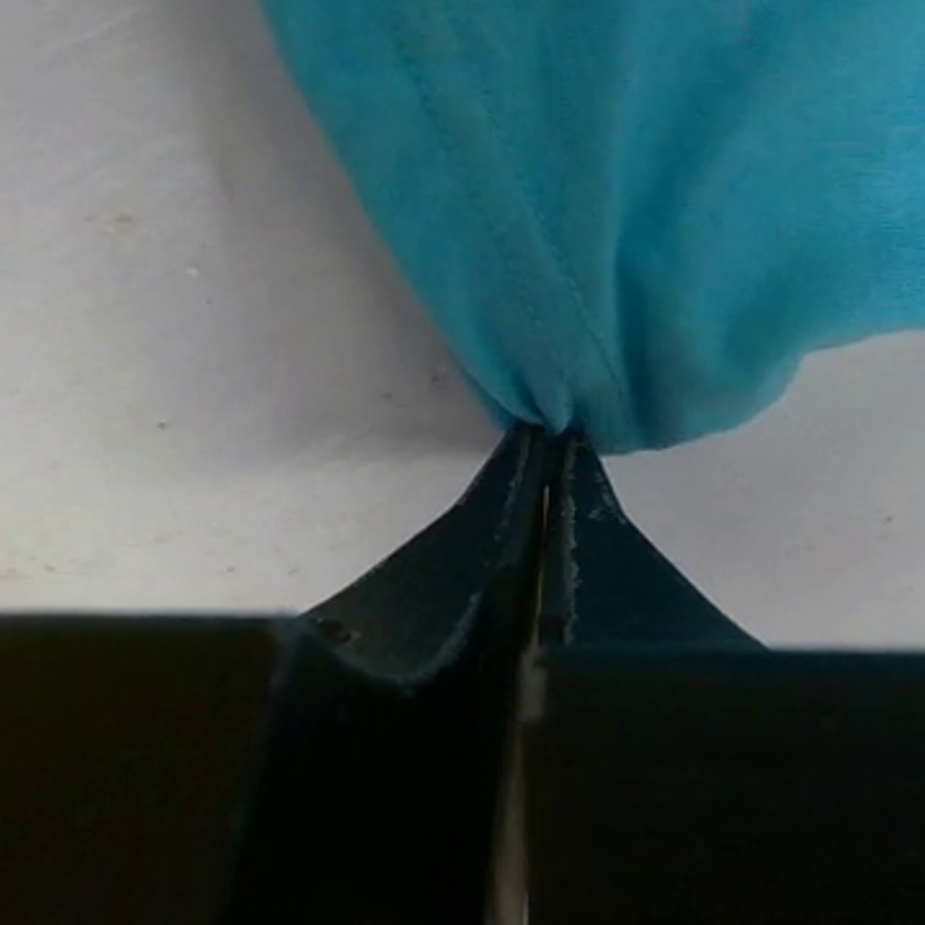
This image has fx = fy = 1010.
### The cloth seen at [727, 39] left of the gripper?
no

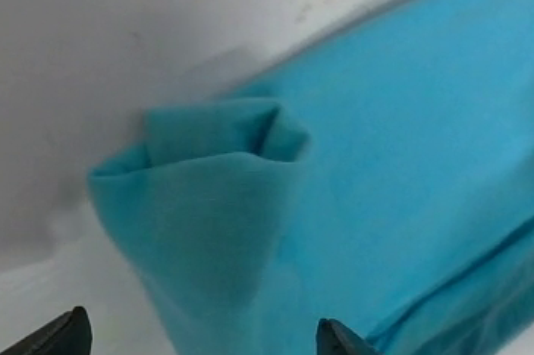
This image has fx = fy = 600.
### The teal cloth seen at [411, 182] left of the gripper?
no

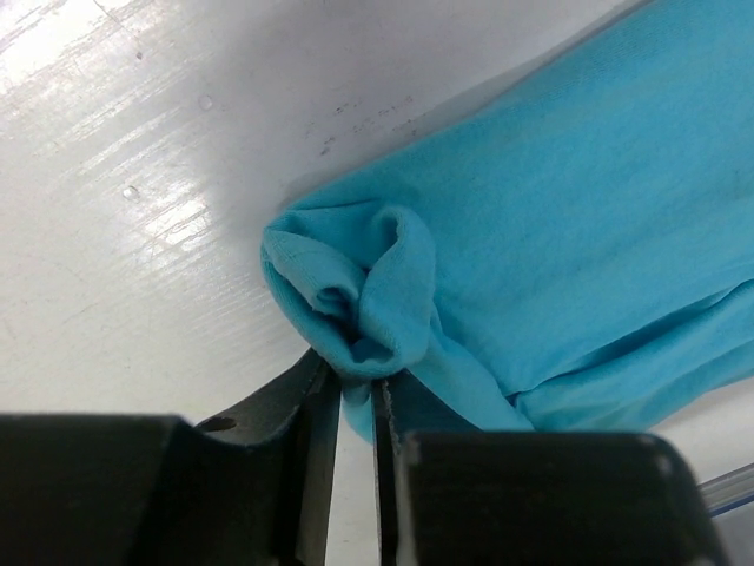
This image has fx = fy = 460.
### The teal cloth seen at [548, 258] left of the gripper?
no

